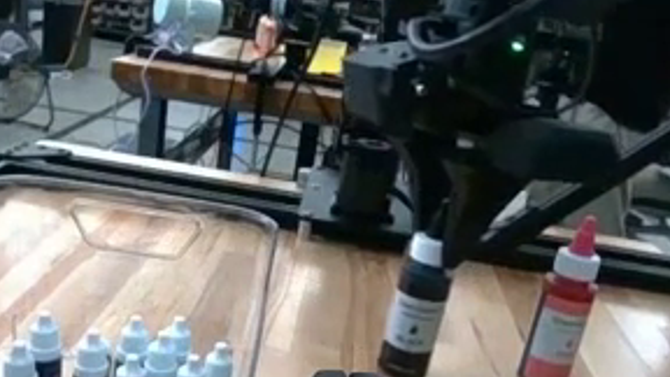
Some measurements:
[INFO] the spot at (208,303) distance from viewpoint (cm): 58.6
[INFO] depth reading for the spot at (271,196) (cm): 87.9
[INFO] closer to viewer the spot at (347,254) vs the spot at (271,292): spot at (271,292)
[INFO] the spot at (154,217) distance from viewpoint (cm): 75.7
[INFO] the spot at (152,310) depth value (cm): 55.7
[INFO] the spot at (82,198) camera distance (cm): 77.8
